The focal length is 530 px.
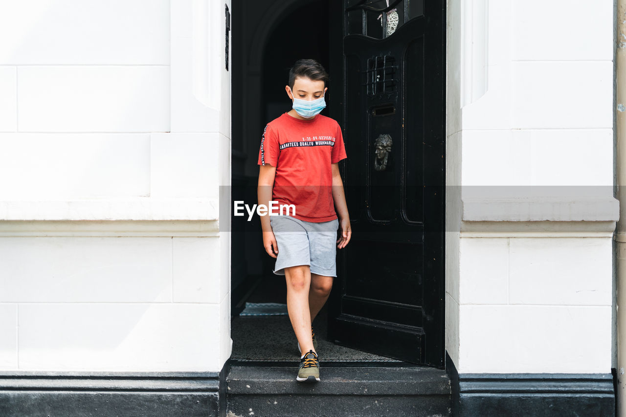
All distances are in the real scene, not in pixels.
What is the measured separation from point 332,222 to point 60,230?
1528 mm

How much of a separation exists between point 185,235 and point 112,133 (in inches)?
27.8

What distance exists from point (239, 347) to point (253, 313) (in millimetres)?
1133

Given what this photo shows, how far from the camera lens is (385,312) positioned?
11.4 feet

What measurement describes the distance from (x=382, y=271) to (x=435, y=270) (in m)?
0.42

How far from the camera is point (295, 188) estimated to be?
303 centimetres

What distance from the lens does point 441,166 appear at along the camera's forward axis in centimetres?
311

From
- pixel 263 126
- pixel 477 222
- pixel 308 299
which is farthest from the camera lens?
pixel 263 126

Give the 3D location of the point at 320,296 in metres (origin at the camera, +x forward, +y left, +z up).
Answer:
(3.27, -0.04, -0.54)

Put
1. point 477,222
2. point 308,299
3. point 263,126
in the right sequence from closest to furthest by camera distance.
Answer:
point 477,222, point 308,299, point 263,126

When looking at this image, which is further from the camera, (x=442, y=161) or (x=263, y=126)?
(x=263, y=126)

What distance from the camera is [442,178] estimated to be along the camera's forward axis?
3117 millimetres

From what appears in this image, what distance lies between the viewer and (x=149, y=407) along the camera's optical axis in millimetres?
2850

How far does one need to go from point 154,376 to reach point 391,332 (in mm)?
1459

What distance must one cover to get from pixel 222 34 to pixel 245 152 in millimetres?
3322

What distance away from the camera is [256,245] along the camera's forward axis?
7066 millimetres

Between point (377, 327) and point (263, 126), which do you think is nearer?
point (377, 327)

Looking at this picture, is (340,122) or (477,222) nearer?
(477,222)

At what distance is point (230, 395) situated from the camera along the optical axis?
2.99 meters

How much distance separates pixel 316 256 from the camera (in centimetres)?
312

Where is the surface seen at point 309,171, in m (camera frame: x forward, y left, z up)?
(3.03, 0.02, 0.21)

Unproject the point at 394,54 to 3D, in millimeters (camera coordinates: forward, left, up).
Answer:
(3344, -520, 975)

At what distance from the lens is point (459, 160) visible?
283 cm
